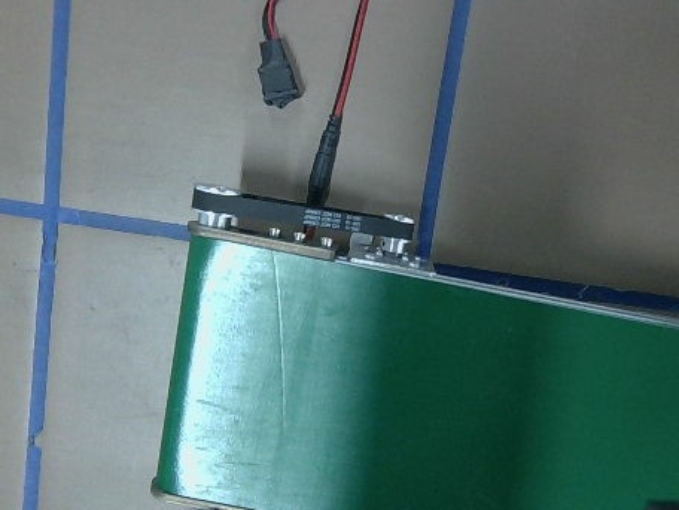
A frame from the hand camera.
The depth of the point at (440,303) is 374 millimeters.
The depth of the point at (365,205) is 439 millimeters.
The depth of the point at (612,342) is 369 millimeters.
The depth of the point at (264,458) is 390 millimeters.
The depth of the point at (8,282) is 462 millimeters.
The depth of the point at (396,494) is 388 millimeters.
